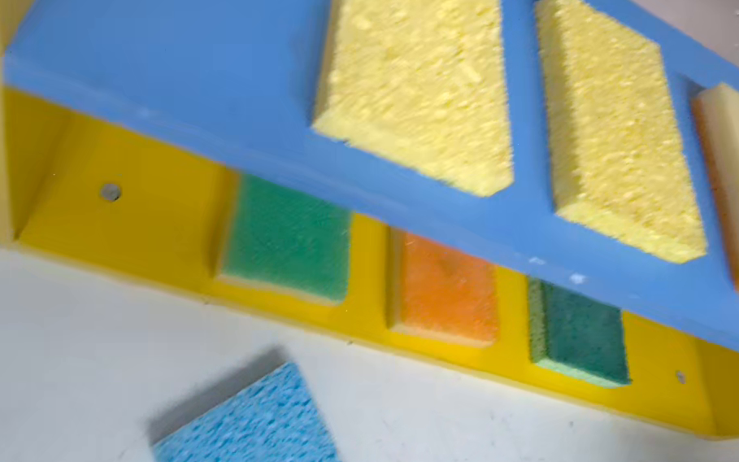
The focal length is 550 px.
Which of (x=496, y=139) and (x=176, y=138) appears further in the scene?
(x=496, y=139)

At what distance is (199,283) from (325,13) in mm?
148

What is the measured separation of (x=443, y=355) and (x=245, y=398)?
0.13 m

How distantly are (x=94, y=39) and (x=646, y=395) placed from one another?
0.42m

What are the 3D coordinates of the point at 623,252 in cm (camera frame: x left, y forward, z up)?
(-11.1, 24.6, -0.8)

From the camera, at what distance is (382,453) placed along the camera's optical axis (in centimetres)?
31.6

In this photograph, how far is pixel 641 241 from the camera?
246 mm

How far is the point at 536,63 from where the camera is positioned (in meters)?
0.27

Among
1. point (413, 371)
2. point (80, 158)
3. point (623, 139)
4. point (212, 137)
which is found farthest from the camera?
point (413, 371)

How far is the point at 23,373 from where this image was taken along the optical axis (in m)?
0.24

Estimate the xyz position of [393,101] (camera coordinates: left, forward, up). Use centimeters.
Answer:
(-0.8, 19.1, 4.3)

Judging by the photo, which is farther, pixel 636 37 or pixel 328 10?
pixel 636 37

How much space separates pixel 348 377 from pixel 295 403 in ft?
0.15

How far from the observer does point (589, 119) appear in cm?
24.3

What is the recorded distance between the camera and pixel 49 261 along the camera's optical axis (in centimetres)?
26.4

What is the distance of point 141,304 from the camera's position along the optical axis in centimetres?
28.0

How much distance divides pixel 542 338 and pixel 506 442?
2.59 inches

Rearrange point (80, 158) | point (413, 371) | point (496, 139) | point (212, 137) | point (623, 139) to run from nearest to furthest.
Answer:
1. point (212, 137)
2. point (496, 139)
3. point (623, 139)
4. point (80, 158)
5. point (413, 371)

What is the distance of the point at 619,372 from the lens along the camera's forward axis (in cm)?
38.5

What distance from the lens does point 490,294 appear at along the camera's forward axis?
35.2 centimetres

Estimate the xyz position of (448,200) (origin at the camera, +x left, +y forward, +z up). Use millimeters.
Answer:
(-29, 207, 11)

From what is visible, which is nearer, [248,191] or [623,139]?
[623,139]

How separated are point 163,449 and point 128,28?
0.17 metres
